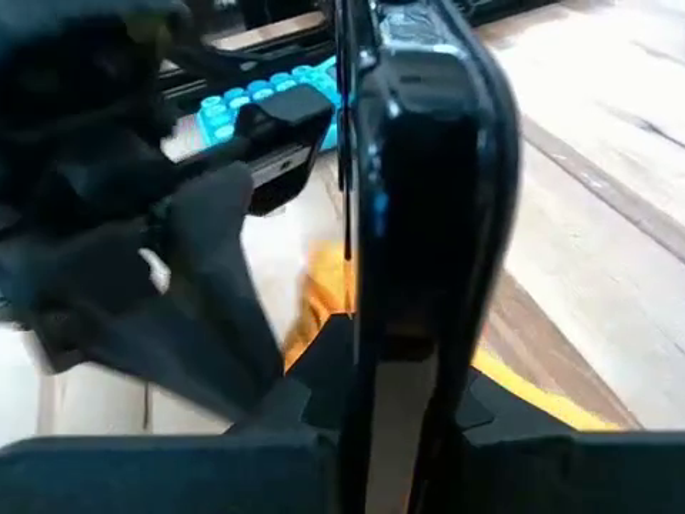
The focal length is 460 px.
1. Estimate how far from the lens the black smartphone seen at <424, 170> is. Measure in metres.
0.04 metres
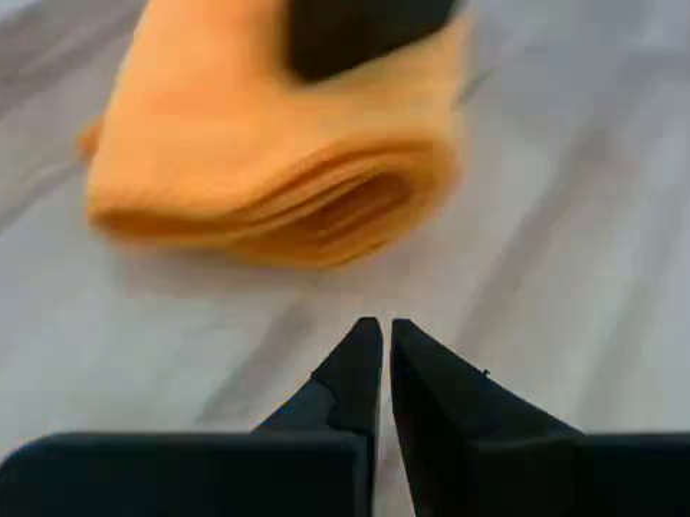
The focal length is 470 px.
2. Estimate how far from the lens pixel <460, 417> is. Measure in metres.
0.06 metres
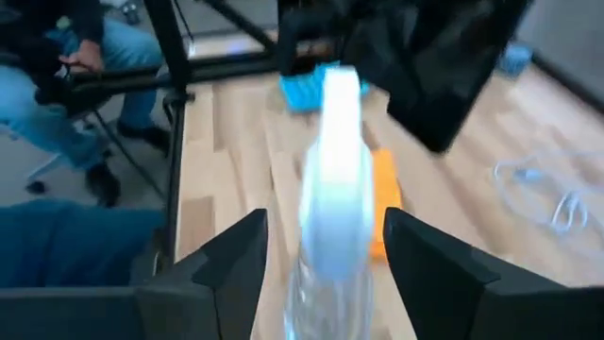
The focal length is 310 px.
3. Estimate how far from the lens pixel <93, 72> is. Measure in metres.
0.61 metres
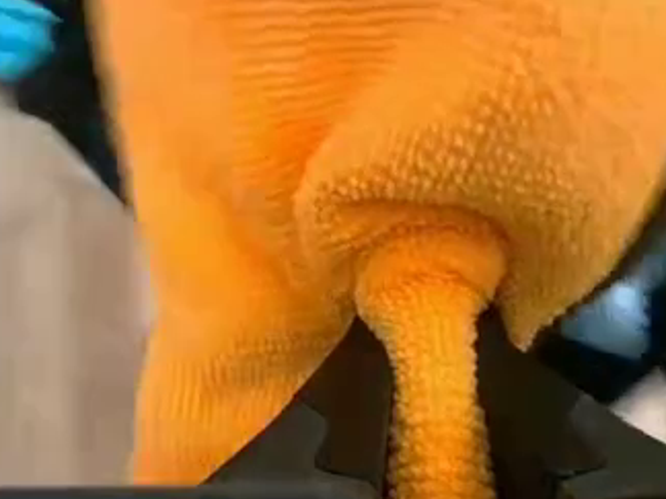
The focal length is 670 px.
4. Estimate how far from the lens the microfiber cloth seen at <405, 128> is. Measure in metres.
0.09 metres
